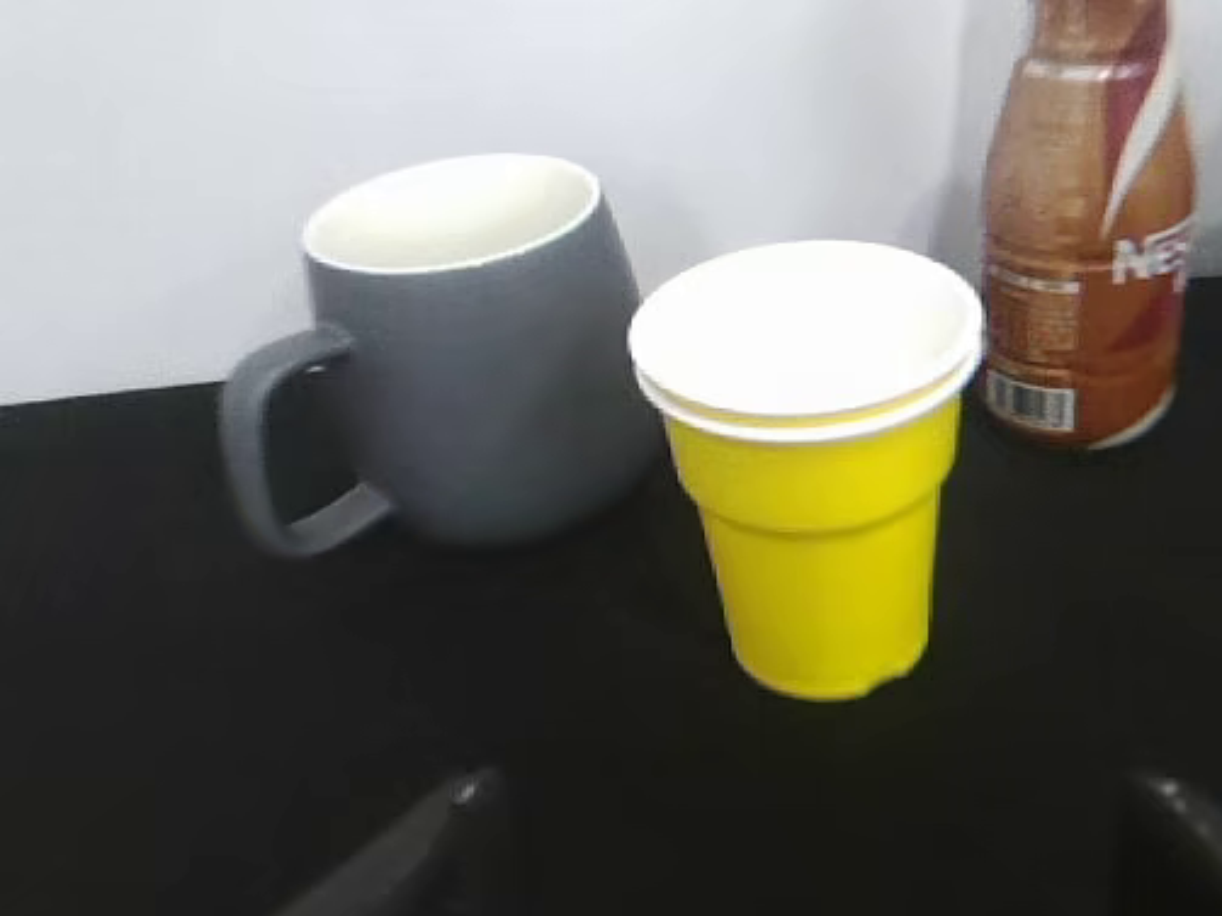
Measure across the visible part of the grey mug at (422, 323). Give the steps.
Actual size ≈ 10.7 cm
Opposite edges: (402, 170), (452, 543)
Size in the image = √((452 - 402)² + (543 - 170)²) = 376 px
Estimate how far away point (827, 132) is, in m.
0.390
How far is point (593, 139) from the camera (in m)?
0.385
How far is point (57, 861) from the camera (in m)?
0.246
